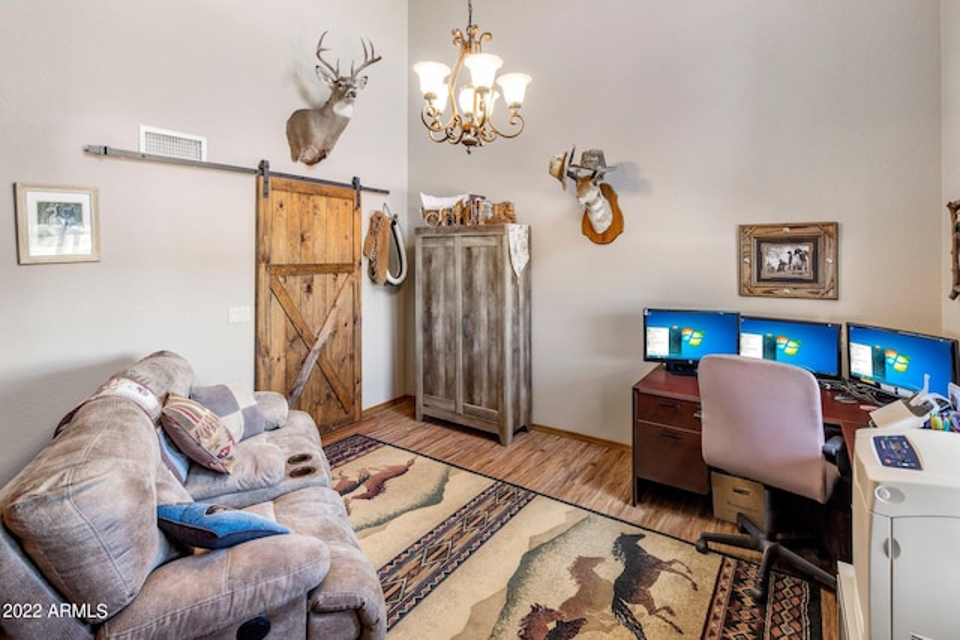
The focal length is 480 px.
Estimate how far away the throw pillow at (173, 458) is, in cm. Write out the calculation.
Endpoints: (156, 432), (189, 474)
True span ≈ 23.6 cm
Apparent span = sqrt((189 - 156)^2 + (474 - 432)^2) = 53 px
Distance = focal length * true span / apparent span = 480 * 23.6 / 53 = 213.7 cm
